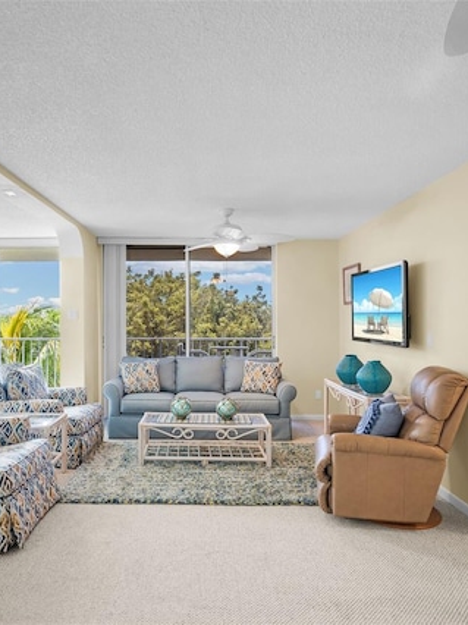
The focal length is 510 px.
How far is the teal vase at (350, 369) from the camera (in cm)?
527.3
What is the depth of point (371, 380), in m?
4.531
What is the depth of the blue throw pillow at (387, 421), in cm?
359.8
